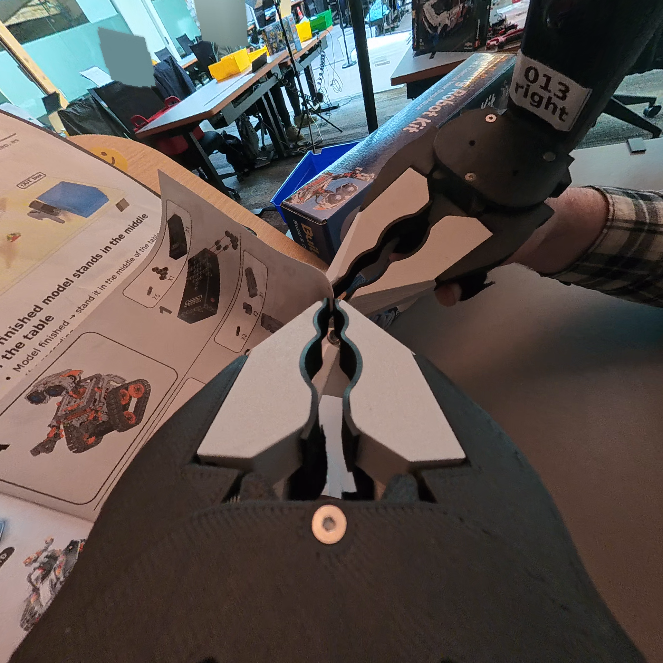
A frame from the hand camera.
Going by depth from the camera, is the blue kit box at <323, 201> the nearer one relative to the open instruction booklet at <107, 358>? Nope
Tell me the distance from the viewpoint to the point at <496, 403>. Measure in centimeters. 31.2 centimeters
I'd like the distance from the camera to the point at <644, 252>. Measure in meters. 0.222 meters
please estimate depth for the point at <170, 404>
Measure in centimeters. 15.3 centimeters
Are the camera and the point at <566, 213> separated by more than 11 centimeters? Yep
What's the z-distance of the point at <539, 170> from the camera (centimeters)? 14.9 centimeters
